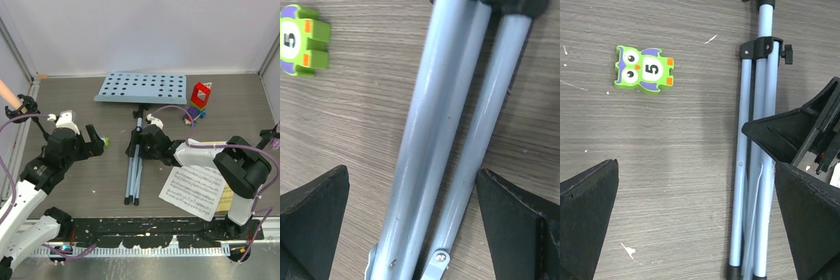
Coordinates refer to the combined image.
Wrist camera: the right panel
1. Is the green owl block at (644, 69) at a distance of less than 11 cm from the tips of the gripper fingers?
no
